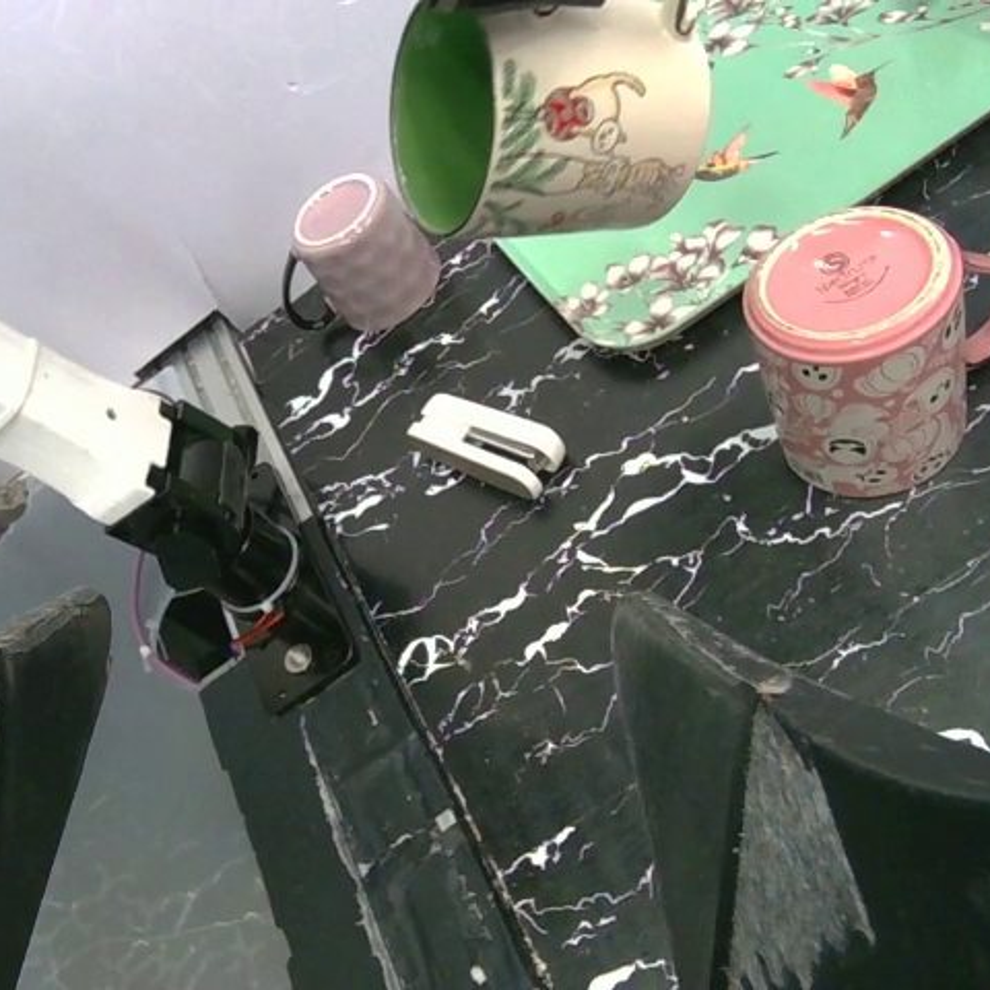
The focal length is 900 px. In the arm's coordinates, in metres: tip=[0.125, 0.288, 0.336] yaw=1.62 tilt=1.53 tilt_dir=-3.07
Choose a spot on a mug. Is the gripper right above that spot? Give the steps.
Mug: pixel (549, 104)
Spot straight below the gripper: (749, 944)
Gap right in the picture ≈ 0.033 m, after correcting for the viewing angle (in raw pixels, the point is left of the landing spot)
Gap up in the picture ≈ 0.263 m
Picture right, in the arm's axes = (cos(yaw), sin(yaw)) = (cos(1.62), sin(1.62)) = (-0.049, 0.999)
Picture up, in the arm's axes = (-sin(yaw), cos(yaw)) = (-0.999, -0.049)
Move = gap right × picture right + gap up × picture up = 0.033 × (-0.049, 0.999) + 0.263 × (-0.999, -0.049) = (-0.264, 0.020) m
Target = tip + move = (0.125, 0.288) + (-0.264, 0.020) = (-0.139, 0.308) m
Length of the move = √((-0.264)² + 0.020²) = 0.265 m
Lined up (within 0.02 m)? 0.265 ≥ 0.02, so no
